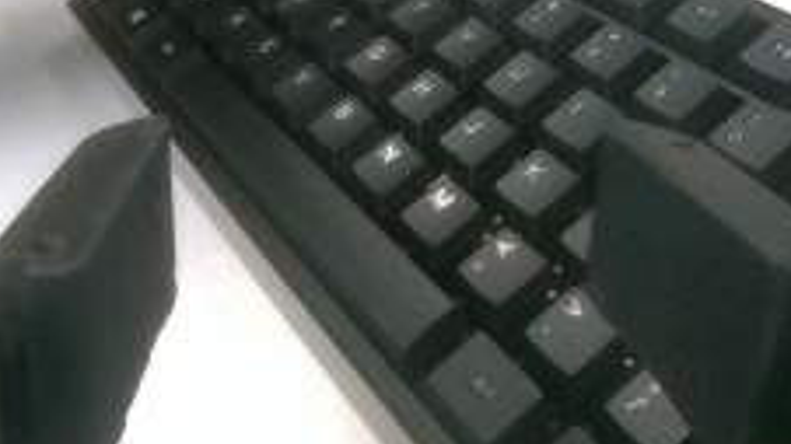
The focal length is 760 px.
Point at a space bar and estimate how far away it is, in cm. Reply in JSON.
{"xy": [404, 316], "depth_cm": 15.5}
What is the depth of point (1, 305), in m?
0.068
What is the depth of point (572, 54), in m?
0.182
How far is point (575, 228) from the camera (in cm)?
15.4
